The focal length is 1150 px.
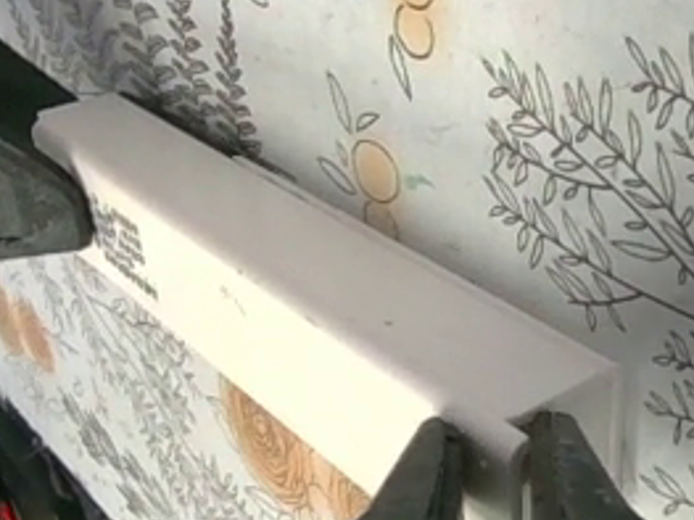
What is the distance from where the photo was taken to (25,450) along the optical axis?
1.577 ft

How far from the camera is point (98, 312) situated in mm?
346

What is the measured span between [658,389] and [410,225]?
5.4cm

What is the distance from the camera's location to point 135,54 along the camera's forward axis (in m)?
0.257

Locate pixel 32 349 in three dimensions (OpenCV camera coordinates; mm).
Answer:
(-111, 33, 428)

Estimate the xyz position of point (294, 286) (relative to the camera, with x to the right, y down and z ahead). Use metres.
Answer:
(-0.007, 0.004, 0.178)

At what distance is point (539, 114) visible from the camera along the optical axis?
0.149m

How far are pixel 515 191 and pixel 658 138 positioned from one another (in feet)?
0.098

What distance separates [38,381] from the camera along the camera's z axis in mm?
441

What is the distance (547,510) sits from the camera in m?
0.117

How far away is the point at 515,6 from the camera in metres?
0.146

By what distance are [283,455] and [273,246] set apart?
0.087m

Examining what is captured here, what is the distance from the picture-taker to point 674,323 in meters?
0.141

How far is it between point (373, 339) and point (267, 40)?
0.067 meters

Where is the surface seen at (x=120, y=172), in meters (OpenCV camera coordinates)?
(-0.041, -0.016, 0.221)

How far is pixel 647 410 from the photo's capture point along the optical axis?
150 mm

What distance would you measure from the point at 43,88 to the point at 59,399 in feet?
0.628
